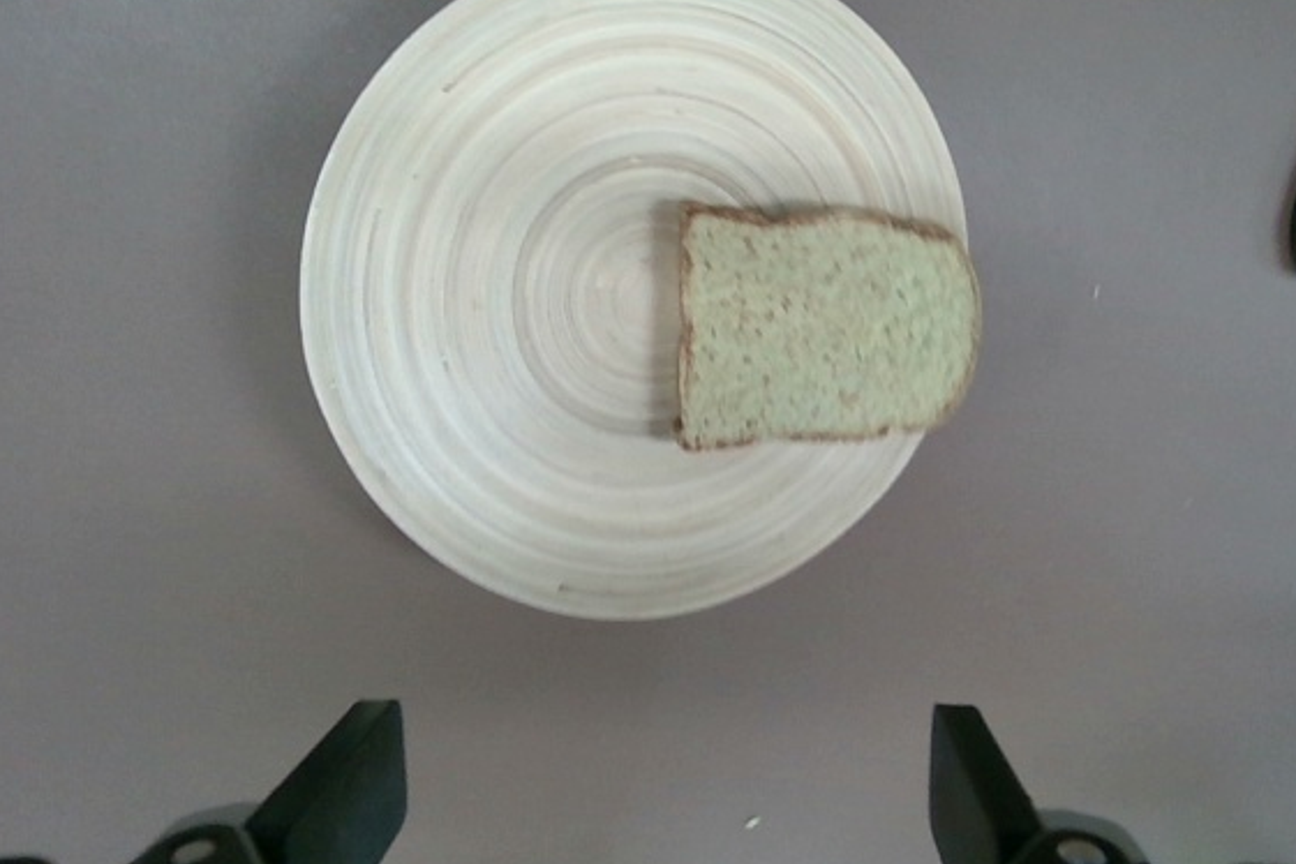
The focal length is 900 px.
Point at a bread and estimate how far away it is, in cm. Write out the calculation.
Location: (825, 326)
Opposite edges: (680, 329), (980, 329)
Size in pixels = 980 - 680 = 300 px
Real size ≈ 14.4 cm
Distance = focal length * real size / size in pixels = 900 * 14.4 / 300 = 43.2 cm
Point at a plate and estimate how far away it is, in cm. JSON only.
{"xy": [486, 317], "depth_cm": 39.9}
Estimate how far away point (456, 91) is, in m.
0.351
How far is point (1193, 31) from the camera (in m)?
0.487
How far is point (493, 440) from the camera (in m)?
0.414
